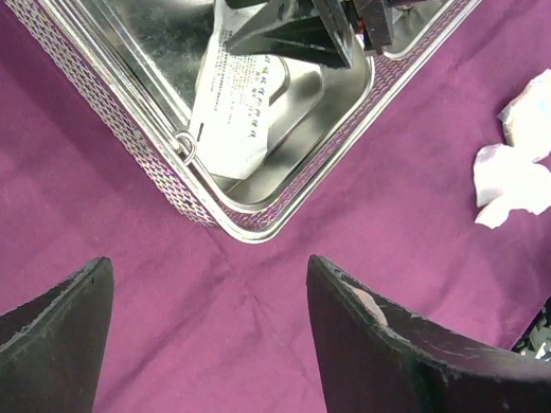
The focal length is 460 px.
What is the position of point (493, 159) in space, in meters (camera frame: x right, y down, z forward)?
(0.213, -0.047, 0.486)

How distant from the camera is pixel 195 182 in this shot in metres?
0.232

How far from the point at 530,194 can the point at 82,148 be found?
1.423 feet

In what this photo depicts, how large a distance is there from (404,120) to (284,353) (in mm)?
232

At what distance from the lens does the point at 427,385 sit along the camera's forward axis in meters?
0.069

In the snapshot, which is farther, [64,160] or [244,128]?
[244,128]

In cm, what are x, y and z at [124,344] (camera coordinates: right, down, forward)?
(-9.6, 8.8, 27.9)

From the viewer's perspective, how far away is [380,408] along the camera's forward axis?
87 mm

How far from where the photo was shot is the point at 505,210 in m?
0.504

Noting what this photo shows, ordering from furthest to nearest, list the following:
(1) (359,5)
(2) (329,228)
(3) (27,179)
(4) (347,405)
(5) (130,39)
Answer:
(2) (329,228) > (5) (130,39) > (3) (27,179) > (1) (359,5) > (4) (347,405)

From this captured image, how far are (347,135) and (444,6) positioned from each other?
159mm

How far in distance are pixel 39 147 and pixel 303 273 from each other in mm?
214

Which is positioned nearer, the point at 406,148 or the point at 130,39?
the point at 130,39

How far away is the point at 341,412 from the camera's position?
111 millimetres

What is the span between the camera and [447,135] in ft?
1.543

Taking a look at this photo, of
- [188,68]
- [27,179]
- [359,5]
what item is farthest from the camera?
[188,68]

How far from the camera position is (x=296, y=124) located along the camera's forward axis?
0.350m

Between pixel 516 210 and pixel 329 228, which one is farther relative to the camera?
pixel 516 210

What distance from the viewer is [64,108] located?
25.2 cm

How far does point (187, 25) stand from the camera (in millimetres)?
290

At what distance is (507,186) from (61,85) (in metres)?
0.430

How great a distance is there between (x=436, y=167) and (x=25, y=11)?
375mm

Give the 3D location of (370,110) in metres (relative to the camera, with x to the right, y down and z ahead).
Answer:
(0.061, -0.063, 0.313)
